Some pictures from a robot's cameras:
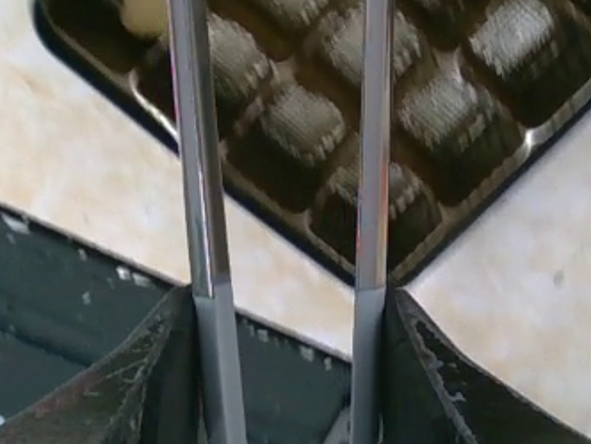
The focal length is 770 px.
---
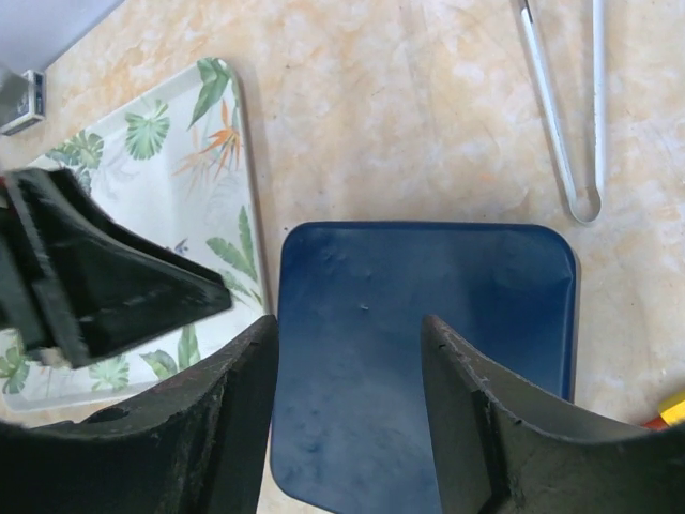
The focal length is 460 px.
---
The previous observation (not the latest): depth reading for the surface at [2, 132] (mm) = 366
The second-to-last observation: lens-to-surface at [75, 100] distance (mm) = 355
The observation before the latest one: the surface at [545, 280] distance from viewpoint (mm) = 363
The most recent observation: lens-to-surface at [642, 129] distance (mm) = 274
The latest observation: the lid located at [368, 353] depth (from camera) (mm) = 285
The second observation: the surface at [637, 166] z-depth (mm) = 273
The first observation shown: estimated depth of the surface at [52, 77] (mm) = 352
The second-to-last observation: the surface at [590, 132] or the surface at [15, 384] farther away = surface at [15, 384]
